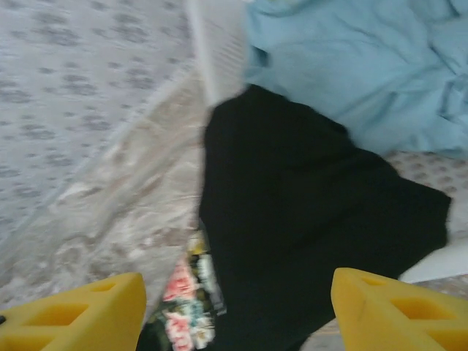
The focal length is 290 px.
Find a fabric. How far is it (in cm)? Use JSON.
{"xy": [300, 205], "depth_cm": 19.4}
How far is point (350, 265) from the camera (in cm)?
17.2
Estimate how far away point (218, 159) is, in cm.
23.3
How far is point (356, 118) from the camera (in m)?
0.277
